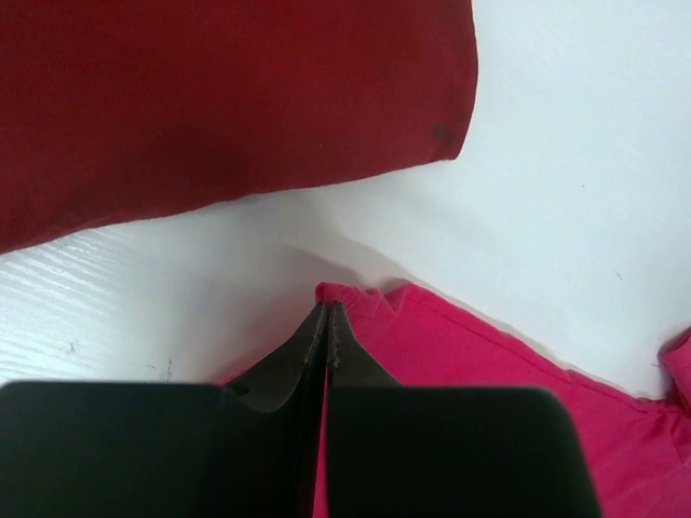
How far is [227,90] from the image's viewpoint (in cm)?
14.2

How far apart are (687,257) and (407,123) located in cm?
28.1

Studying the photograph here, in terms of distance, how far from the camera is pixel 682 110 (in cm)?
28.4

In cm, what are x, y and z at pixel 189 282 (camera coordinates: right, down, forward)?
(-6.9, 0.8, 18.7)

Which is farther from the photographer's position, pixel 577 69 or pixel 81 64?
pixel 577 69

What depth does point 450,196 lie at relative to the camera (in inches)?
9.00

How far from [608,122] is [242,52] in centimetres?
23.2

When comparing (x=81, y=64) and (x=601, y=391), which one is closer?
(x=81, y=64)

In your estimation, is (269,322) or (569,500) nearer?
(569,500)

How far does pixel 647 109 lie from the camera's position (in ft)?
0.89

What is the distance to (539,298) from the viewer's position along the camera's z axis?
269mm

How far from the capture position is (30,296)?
0.543 feet

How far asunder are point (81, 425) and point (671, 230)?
1.241 feet

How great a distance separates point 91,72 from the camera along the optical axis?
12.4 cm

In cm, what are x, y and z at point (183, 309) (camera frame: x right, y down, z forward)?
(-7.2, 2.1, 18.9)

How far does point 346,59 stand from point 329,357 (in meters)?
0.12

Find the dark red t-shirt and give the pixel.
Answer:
(217, 97)

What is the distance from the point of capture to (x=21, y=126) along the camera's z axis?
0.12m
